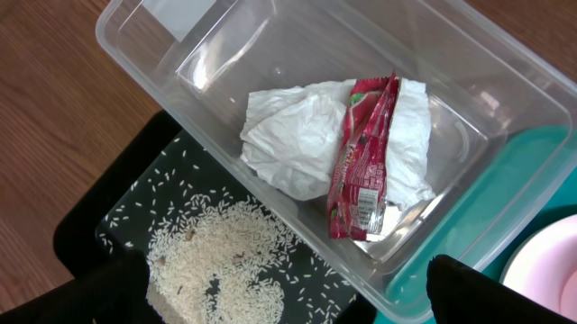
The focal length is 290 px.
hand lateral shift for the red wrapper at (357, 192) (centimetres; count left as positive) = -5.6
